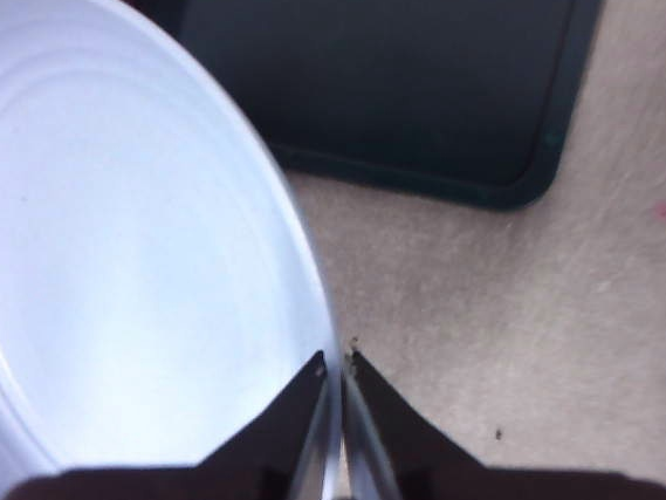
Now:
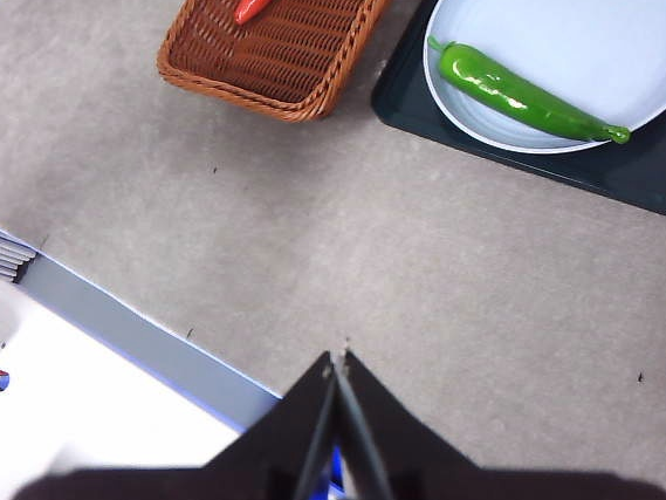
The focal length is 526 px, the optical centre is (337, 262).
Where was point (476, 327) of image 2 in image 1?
hidden
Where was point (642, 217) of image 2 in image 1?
[468, 220]
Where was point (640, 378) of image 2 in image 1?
[499, 435]
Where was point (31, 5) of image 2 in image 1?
out of view
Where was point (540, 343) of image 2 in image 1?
hidden
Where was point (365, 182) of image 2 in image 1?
hidden
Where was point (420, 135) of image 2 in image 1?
hidden
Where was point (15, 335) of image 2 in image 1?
out of view
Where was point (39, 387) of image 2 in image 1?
out of view
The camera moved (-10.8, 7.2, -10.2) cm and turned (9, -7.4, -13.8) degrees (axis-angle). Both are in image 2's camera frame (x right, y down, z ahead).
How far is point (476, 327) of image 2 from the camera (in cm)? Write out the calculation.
Match in image 1: hidden, so can't triangulate
Depth ≈ 38.0 cm
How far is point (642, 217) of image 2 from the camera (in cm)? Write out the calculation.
Match in image 1: (468, 220)
Lens distortion: small
With the camera's turn undone = (468, 220) rotated by (-9, 7.4, 13.8) degrees = (540, 345)
Parallax in y = 345 - 217 = 128 px
Pixels from centre = 345 - 262 = 83 px
Depth = (focal length · move down - pixels from centre · move ahead) / parallax = (526 · 7.2 - 83 · (-10.2)) / 128 = (3787.2 - (-846.6)) / 128 = 4633.8 / 128 = 36.2 cm
